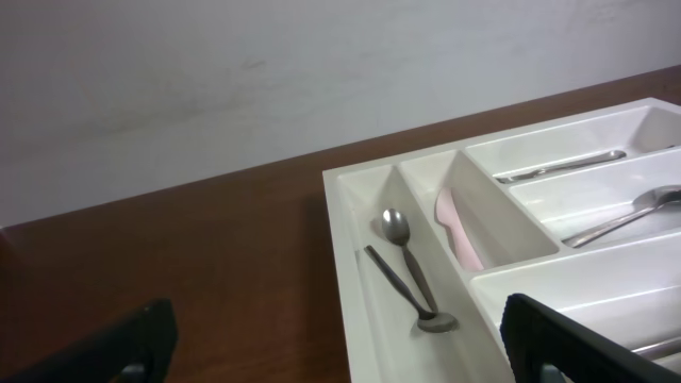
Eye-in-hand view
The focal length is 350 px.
fingertip move to the large spoon at (436,322) (inches) = 3.0 right, 5.5 down and 5.0 forward
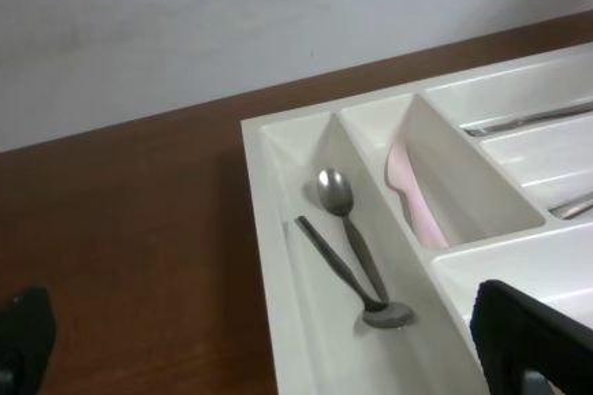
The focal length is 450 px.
fingertip move to the large spoon at (384,315) (inches) = 2.9 right, 5.4 down and 5.1 forward
